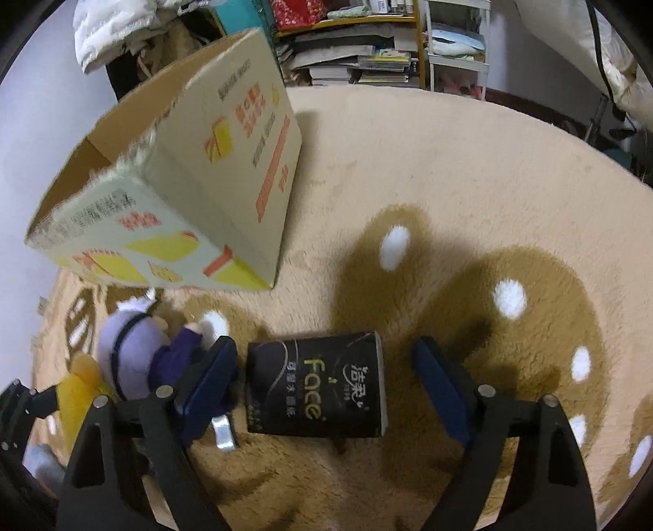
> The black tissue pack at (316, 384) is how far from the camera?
3.9 inches
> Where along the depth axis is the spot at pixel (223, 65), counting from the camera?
3.1 inches
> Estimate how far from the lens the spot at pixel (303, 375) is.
4.0 inches
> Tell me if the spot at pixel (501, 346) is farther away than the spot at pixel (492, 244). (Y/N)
N
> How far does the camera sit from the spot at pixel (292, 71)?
28.2 inches
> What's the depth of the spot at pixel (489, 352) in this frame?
4.1 inches
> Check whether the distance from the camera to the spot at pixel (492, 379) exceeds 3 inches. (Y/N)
Y
